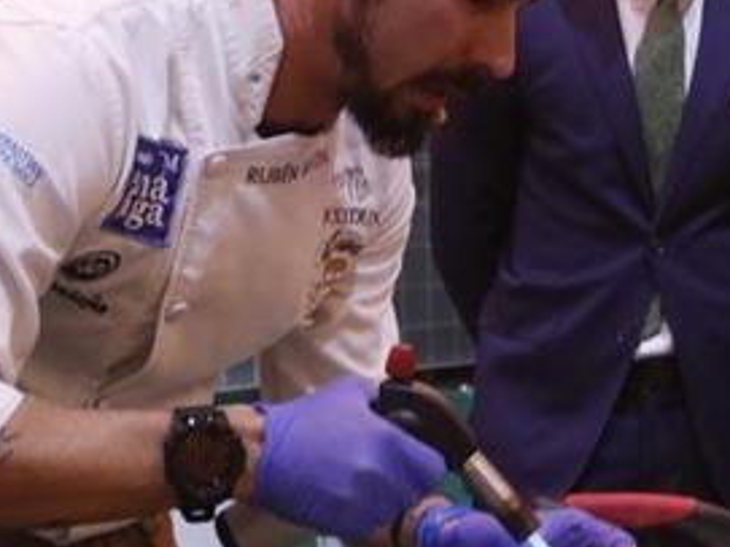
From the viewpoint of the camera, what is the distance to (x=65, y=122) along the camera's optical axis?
4.74 ft

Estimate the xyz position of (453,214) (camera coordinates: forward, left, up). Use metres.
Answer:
(2.64, -0.13, 0.09)

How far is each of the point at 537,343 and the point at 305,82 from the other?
0.90m

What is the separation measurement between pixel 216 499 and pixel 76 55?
0.38 metres

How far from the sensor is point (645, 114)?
2.52m

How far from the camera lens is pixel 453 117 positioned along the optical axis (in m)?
2.58

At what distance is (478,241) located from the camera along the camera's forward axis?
8.65ft

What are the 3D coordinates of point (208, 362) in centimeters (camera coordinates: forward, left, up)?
(175, 15, -9)

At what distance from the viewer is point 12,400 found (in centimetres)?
135

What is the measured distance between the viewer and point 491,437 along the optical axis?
255 cm

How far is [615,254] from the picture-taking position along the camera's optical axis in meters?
2.48

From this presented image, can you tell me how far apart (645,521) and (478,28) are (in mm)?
489

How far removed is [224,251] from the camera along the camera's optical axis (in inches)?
64.4

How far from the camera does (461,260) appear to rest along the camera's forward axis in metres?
2.65

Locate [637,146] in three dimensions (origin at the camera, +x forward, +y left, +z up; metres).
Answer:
(2.48, -0.38, 0.18)

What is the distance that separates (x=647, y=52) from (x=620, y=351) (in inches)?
17.1
